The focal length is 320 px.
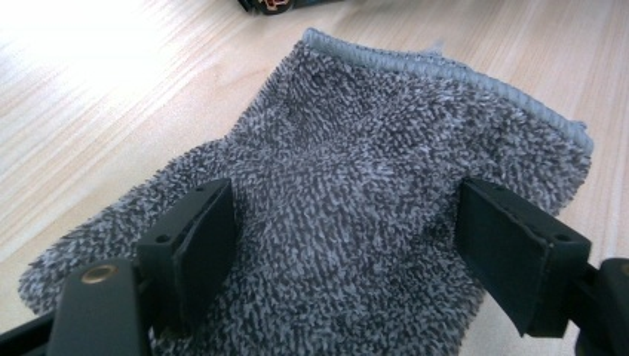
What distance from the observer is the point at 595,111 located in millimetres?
145

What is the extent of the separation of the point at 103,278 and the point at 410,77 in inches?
3.82

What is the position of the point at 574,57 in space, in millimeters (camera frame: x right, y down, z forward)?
(130, -61, 160)

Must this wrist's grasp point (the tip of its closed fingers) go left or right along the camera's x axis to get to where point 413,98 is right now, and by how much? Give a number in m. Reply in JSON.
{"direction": "right", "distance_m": 0.021}

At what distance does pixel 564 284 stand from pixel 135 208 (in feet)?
0.35

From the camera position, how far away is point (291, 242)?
87 millimetres

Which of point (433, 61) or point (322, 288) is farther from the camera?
point (433, 61)

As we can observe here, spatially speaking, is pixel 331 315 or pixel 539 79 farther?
pixel 539 79

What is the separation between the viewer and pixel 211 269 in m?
0.08

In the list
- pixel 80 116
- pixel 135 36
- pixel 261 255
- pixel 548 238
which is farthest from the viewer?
pixel 135 36

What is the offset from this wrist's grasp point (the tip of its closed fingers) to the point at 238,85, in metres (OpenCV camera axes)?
(-0.045, -0.051, 0.036)

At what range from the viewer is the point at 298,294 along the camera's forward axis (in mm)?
82

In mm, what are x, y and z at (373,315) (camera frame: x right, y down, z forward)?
(15, 35, 82)

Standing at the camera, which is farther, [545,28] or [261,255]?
[545,28]

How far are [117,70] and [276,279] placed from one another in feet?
0.44

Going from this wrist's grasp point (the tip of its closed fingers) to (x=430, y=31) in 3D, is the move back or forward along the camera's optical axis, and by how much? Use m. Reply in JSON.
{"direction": "forward", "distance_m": 0.053}

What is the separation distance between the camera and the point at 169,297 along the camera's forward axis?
64 mm

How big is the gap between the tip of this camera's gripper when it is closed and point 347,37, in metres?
0.09

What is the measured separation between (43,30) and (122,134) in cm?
8.4

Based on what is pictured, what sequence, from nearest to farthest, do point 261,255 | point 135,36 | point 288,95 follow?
point 261,255 → point 288,95 → point 135,36

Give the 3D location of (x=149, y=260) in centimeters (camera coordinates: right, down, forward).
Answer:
(-3.3, 1.7, 6.5)

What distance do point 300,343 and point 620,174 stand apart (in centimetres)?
14.6

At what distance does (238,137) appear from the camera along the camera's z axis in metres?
0.11

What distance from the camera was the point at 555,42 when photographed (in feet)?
0.54

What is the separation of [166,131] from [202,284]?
0.09m

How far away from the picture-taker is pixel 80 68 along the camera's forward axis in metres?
0.15

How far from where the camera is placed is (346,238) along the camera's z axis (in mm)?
85
